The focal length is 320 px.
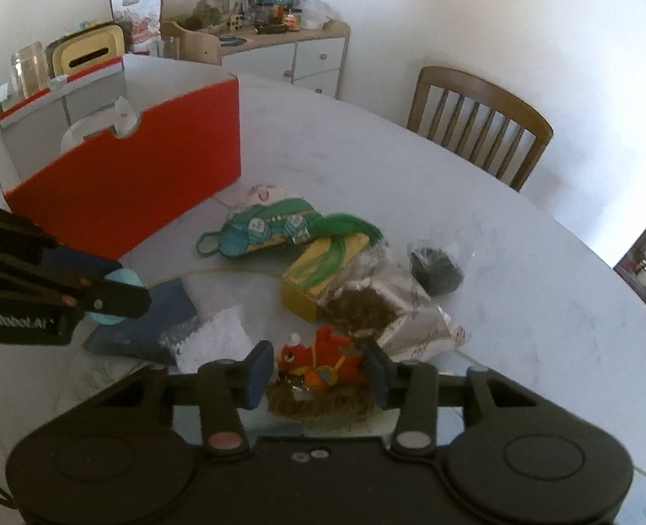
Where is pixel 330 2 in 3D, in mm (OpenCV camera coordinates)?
(29, -942, 873)

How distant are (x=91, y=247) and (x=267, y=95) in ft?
1.262

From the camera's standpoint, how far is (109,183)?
0.608 ft

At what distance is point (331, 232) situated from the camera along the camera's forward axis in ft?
0.736

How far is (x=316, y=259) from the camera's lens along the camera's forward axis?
21.2cm

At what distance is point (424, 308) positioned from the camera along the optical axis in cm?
19.1

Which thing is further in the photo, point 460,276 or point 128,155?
point 460,276

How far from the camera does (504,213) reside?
339mm

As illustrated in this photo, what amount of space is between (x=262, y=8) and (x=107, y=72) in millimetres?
711

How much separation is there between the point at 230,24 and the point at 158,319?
3.197ft

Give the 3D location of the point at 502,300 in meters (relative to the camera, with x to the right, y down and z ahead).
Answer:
(0.160, 0.032, 0.252)

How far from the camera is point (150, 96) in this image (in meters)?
0.326

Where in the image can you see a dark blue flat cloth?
(152, 316)

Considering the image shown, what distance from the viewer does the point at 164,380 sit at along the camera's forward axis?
0.078 metres

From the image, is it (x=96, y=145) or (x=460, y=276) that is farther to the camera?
(x=460, y=276)

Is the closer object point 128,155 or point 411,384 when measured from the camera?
point 411,384

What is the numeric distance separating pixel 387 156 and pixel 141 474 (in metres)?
0.393

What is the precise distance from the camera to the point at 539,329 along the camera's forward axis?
0.237m
